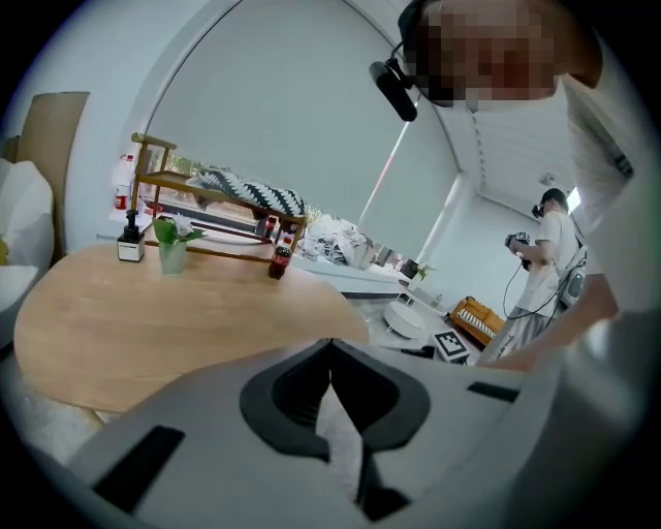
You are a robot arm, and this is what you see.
Question: Which of the two, the surface at 383,310 or the surface at 341,229, is further from the camera?
Answer: The surface at 383,310

Question: is the camera less than 620 cm away from the surface at 415,259
Answer: Yep

Question: Give an estimate of the distance between the surface at 368,234 and the surface at 289,256.
Answer: Around 126 cm

Question: How much distance separates the camera from the surface at 289,256?
Answer: Around 54 cm

Question: Give me the depth of the surface at 368,234.
Answer: Around 164 cm

Question: Tell me the distance between the camera and the surface at 459,272.
Answer: Around 246 cm

Question: Please report the distance between the lens and the surface at 200,289.
Answer: Around 33 cm

